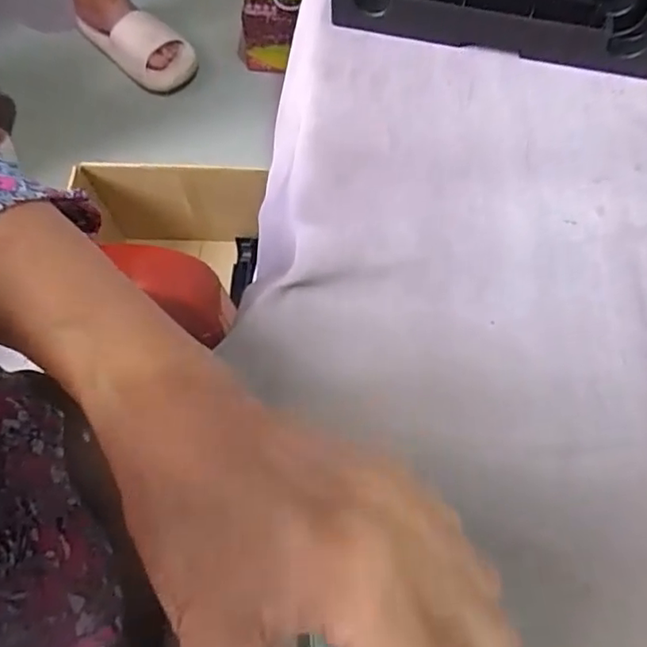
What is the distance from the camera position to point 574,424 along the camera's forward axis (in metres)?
0.27

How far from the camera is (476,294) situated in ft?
0.96

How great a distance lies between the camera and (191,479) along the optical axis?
0.561ft

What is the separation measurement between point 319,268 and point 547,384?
0.394 ft

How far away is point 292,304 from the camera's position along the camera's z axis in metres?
0.29

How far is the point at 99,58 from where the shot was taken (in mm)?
1016

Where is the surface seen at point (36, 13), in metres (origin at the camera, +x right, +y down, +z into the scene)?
(-0.502, -0.543, 1.028)

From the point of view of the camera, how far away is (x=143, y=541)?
174mm

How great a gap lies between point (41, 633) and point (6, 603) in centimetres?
1.7

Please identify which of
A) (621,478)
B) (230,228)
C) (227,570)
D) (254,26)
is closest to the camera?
(227,570)

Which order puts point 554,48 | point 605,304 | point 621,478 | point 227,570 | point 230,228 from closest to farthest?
point 227,570, point 621,478, point 605,304, point 554,48, point 230,228

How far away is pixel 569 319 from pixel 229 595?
0.20 meters

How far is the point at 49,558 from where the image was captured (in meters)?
0.26

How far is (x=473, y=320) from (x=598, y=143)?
136mm

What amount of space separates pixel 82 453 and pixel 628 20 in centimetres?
38.6

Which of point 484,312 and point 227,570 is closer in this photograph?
point 227,570

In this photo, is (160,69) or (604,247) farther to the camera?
(160,69)

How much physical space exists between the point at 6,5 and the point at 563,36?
3.531 ft

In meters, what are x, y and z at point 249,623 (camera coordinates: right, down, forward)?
(-0.020, 0.080, 0.166)

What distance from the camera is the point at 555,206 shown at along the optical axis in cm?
31.4

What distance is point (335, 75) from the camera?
13.25 inches

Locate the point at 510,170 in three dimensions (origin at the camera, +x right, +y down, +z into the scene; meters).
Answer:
(0.104, -0.086, 0.325)
